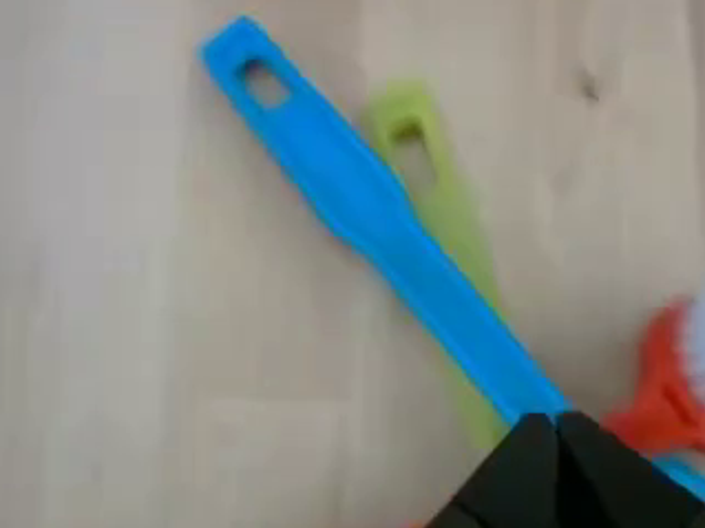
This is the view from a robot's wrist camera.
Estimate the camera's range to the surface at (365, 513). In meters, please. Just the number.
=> 0.174
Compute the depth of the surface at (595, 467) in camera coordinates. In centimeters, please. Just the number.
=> 7.9
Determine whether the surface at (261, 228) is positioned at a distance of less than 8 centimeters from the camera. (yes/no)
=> no
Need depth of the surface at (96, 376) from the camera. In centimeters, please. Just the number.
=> 19.0
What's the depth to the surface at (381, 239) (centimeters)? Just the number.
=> 18.4
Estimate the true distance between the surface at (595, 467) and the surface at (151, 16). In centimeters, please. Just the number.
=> 18.1
